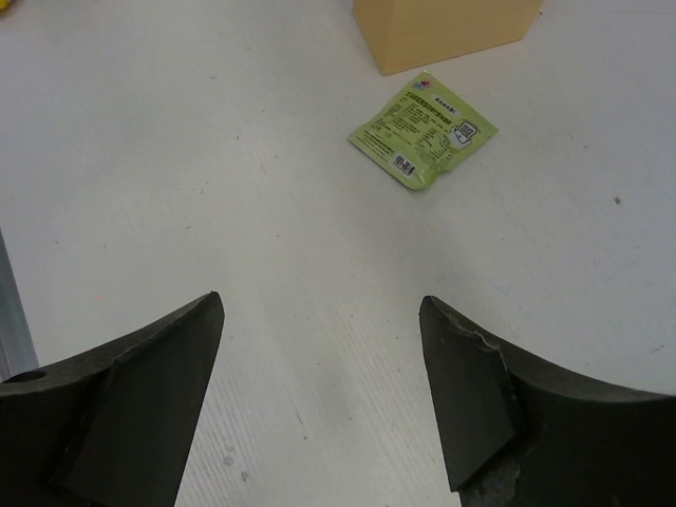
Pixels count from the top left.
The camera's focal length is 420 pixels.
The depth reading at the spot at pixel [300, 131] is 14.2 in.
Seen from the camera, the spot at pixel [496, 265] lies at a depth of 13.2 in.
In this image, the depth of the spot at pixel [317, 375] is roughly 12.0 in.
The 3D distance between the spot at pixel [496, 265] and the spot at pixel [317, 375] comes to 6.6 in.
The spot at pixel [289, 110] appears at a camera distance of 14.4 in.
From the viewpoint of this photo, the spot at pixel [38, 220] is 12.8 in away.
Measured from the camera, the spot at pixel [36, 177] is 13.2 in away.
